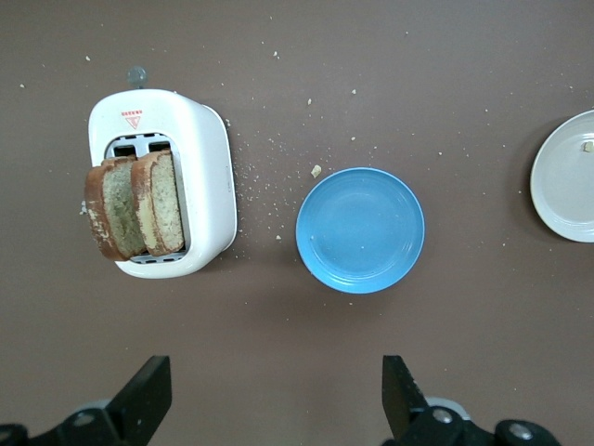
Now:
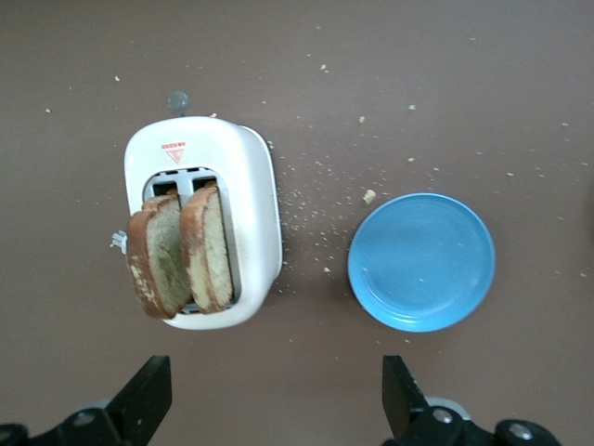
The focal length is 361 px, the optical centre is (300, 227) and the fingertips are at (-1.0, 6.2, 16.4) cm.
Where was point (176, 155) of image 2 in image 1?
[134, 122]
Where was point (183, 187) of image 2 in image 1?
[140, 150]
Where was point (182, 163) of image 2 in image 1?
[139, 129]
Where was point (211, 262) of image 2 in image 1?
[160, 211]
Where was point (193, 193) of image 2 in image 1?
[147, 154]
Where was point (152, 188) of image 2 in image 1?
[113, 150]
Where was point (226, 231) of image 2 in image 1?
[178, 190]
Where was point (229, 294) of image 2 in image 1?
[179, 244]
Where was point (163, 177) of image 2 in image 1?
[123, 141]
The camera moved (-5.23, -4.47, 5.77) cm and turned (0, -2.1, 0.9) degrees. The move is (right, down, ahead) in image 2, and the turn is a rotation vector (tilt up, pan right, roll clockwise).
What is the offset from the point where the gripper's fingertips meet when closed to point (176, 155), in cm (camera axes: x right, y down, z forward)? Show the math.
In image 1: (134, 122)
Lens distortion: small
With the camera's turn undone = (134, 122) rotated by (0, 2.1, -0.9) degrees = (148, 126)
Disparity in y = 126 - 155 = -29 px
Pixels from centre = 126 - 227 = -101 px
Depth = (focal length * move down - pixels from centre * move ahead) / disparity = (361 * (-4.47) - (-101) * 5.77) / (-29) = (-1613.67 - (-582.77)) / (-29) = -1030.9 / (-29) = 35.5 cm
Right of the camera = (x - centre x) * depth / focal length = (176 - 300) * 35.5 / 361 = -12.2 cm
Down from the camera = (y - centre y) * depth / focal length = (155 - 227) * 35.5 / 361 = -7.1 cm
Offset = (right, down, depth) - fingertips = (-12.2, -7.1, 35.5) - (-1.0, 6.2, 16.4) = (-11.2, -13.3, 19.1) cm
Between the fingers? no
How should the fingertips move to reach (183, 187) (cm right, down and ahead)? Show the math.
In image 1: (140, 150)
Lens distortion: small
With the camera's turn undone = (140, 150) rotated by (0, 2.1, -0.9) degrees = (154, 154)
Disparity in y = 154 - 187 = -33 px
Pixels from centre = 154 - 227 = -73 px
Depth = (focal length * move down - pixels from centre * move ahead) / disparity = (361 * (-4.47) - (-73) * 5.77) / (-33) = (-1613.67 - (-421.21)) / (-33) = -1192.46 / (-33) = 36.1 cm
Right of the camera = (x - centre x) * depth / focal length = (183 - 300) * 36.1 / 361 = -11.7 cm
Down from the camera = (y - centre y) * depth / focal length = (187 - 227) * 36.1 / 361 = -4.0 cm
Offset = (right, down, depth) - fingertips = (-11.7, -4.0, 36.1) - (-1.0, 6.2, 16.4) = (-10.7, -10.2, 19.7) cm
Between the fingers? no
